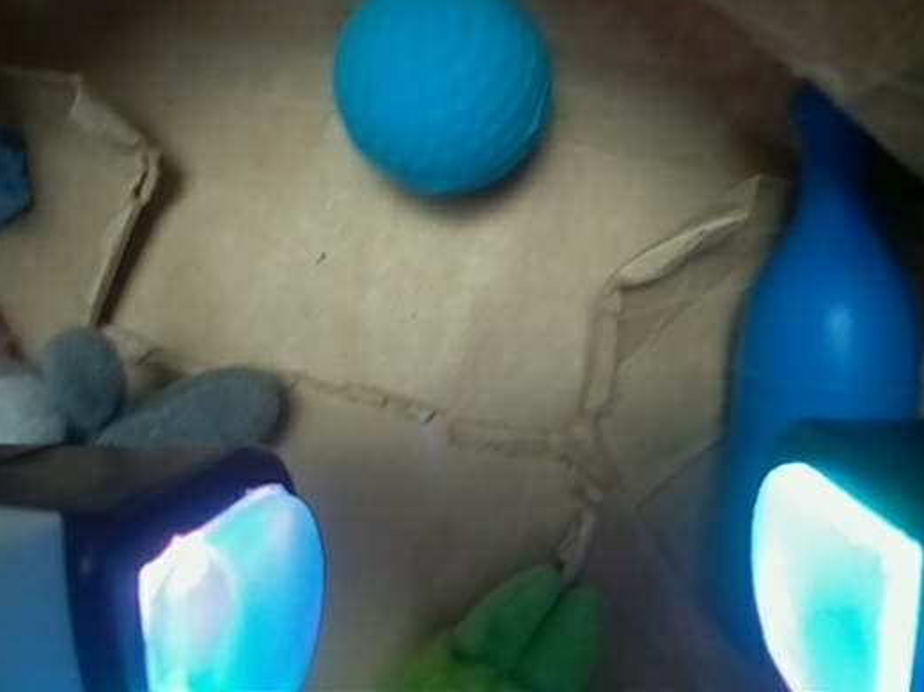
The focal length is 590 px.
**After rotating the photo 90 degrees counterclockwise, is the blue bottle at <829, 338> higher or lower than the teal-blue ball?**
higher

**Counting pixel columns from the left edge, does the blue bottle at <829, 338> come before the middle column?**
no

